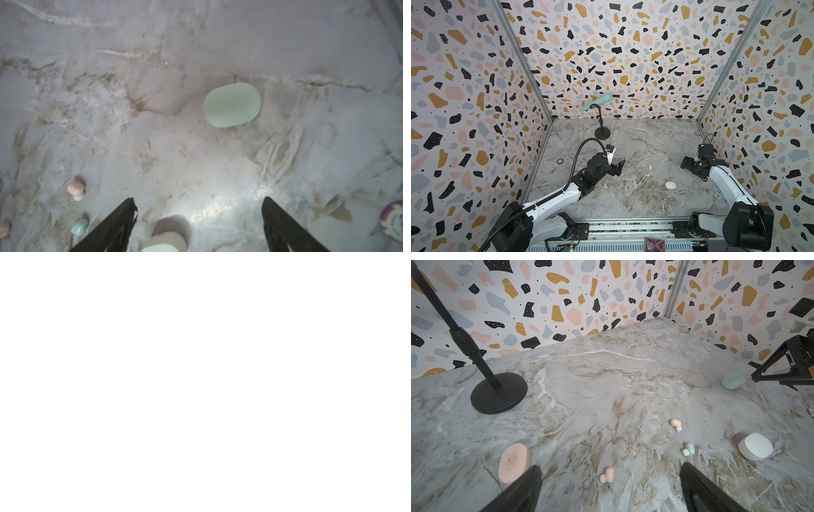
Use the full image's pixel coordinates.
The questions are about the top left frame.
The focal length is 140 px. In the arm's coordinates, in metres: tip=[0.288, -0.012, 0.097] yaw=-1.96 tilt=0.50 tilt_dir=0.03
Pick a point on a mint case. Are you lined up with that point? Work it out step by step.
Mint case: at (232, 105)
Going straight down, the gripper lands at: (211, 166)
Gap right in the image ≈ 0.025 m
Gap up in the image ≈ 0.069 m
Image right, in the arm's axes = (cos(yaw), sin(yaw)) = (cos(-1.96), sin(-1.96)) = (-0.379, -0.925)
Image up, in the arm's axes = (-sin(yaw), cos(yaw)) = (0.925, -0.379)
Move = gap right × image right + gap up × image up = 0.025 × (-0.379, -0.925) + 0.069 × (0.925, -0.379) = (0.054, -0.049) m
New position = tip + move = (0.288, -0.012) + (0.054, -0.049) = (0.342, -0.061) m
Length of the move = √(0.054² + (-0.049)²) = 0.073 m
Lined up (within 0.02 m)? 0.073 ≥ 0.02, so no
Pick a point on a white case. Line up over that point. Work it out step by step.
White case: at (168, 242)
Going straight down, the gripper lands at: (211, 166)
Gap right in the image ≈ -0.051 m
Gap up in the image ≈ -0.082 m
Image right, in the arm's axes = (cos(yaw), sin(yaw)) = (cos(-1.96), sin(-1.96)) = (-0.379, -0.925)
Image up, in the arm's axes = (-sin(yaw), cos(yaw)) = (0.925, -0.379)
Move = gap right × image right + gap up × image up = -0.051 × (-0.379, -0.925) + (-0.082) × (0.925, -0.379) = (-0.057, 0.078) m
New position = tip + move = (0.288, -0.012) + (-0.057, 0.078) = (0.231, 0.066) m
Length of the move = √((-0.057)² + 0.078²) = 0.097 m
Lined up before moving (within 0.02 m)? 0.097 ≥ 0.02, so no
